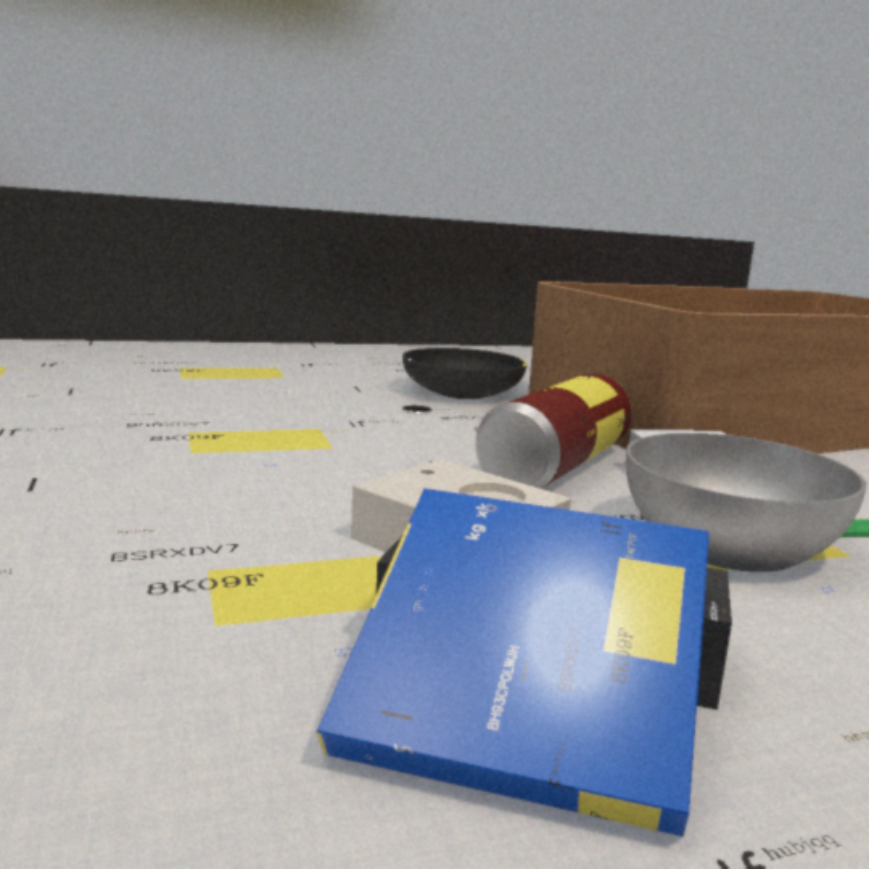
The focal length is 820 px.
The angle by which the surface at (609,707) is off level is 27°.
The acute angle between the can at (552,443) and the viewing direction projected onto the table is 31°.
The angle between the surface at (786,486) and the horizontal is 64°.
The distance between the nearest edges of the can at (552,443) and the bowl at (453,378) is 9.8 cm.
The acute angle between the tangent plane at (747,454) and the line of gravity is 10°.
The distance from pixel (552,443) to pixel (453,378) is 22.6 cm.
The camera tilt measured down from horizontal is 15°.
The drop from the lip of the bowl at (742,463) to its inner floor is 4.1 cm.
